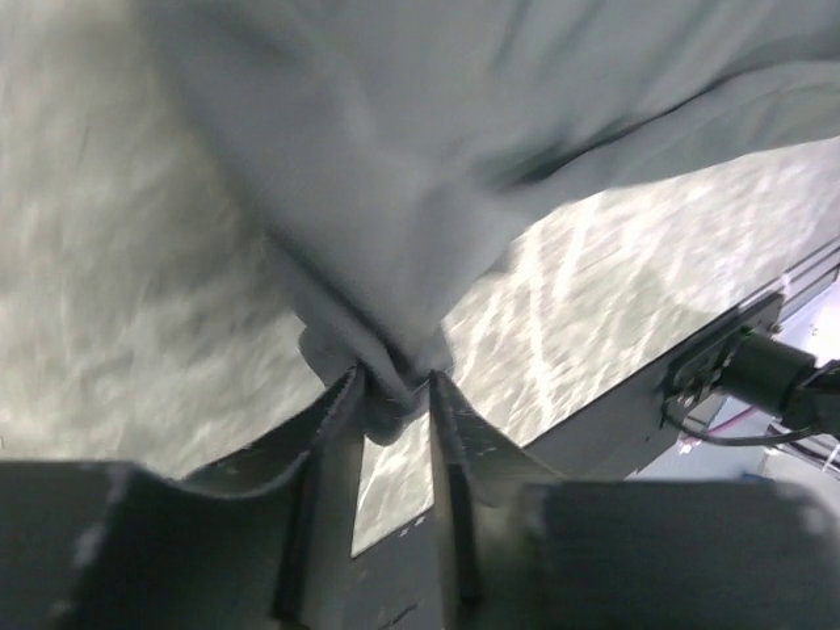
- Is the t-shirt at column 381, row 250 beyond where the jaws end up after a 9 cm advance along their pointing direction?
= No
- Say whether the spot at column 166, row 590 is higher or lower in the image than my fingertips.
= Lower
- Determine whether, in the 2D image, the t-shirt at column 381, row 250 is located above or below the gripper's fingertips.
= Above
